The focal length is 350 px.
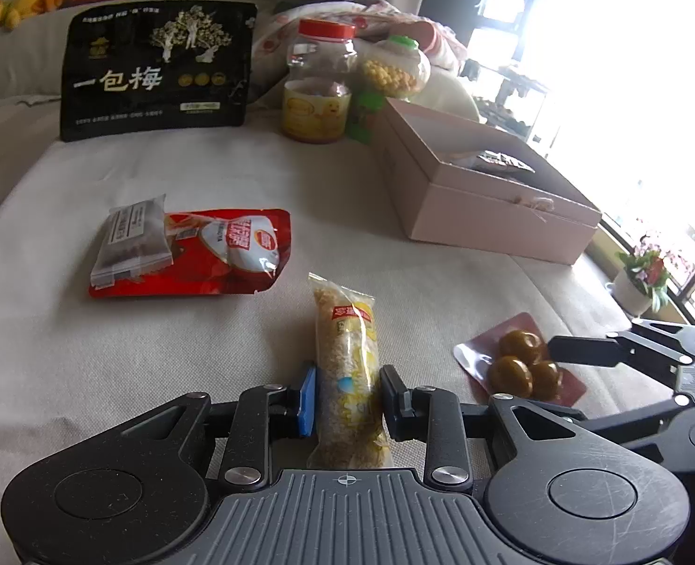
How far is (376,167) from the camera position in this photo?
375mm

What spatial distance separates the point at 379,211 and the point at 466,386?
0.17 metres

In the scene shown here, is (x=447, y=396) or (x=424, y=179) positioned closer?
(x=447, y=396)

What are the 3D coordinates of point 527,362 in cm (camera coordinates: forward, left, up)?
(19.8, -11.4, -5.0)

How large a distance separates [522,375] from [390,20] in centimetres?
53.6

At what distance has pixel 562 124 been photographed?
1.85 meters

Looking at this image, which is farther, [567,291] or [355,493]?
[567,291]

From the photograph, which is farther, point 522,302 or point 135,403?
point 522,302

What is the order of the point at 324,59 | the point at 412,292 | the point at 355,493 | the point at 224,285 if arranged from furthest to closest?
the point at 324,59
the point at 412,292
the point at 224,285
the point at 355,493

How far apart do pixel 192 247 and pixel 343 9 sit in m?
0.55

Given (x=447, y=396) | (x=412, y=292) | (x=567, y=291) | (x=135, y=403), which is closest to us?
(x=447, y=396)

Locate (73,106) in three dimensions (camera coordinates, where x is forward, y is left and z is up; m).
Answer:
(0.274, 0.315, 0.205)

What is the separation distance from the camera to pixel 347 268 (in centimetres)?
23.4

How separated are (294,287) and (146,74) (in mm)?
328

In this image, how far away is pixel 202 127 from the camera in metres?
0.37

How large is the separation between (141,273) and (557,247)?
13.54 inches

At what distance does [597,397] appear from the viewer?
19.5cm

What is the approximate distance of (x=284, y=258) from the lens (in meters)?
0.21

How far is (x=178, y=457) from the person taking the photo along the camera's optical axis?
0.06 meters

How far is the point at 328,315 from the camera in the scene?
0.16m

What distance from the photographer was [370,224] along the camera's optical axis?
0.930 ft

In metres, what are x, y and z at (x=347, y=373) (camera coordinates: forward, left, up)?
(0.138, 0.000, -0.036)

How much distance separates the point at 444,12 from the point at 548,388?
115.5 centimetres
